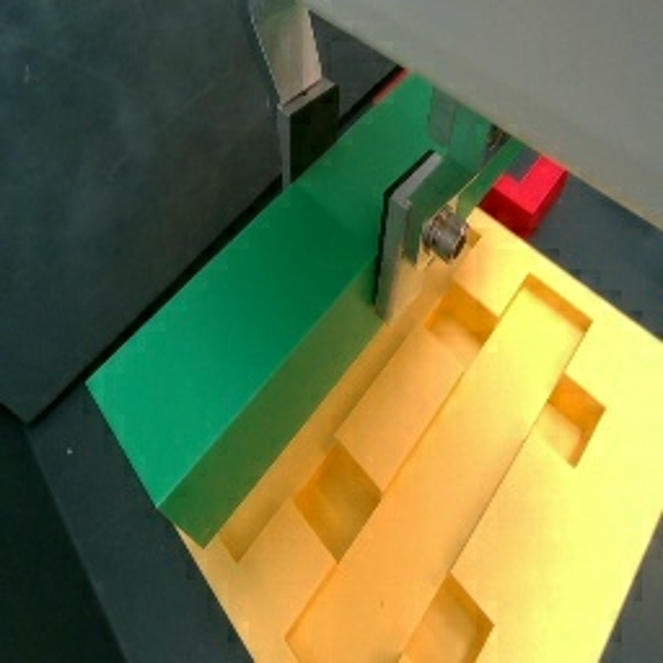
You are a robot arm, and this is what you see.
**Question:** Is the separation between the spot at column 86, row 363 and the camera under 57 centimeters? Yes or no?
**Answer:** Yes.

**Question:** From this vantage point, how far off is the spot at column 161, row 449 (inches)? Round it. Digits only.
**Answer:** 4

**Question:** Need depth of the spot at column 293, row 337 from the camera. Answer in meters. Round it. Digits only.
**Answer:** 0.12

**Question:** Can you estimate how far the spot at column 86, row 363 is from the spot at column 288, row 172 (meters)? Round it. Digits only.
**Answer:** 0.23

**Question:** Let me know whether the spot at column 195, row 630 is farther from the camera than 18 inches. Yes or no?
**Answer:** No.

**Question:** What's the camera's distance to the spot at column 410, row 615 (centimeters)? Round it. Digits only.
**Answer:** 18

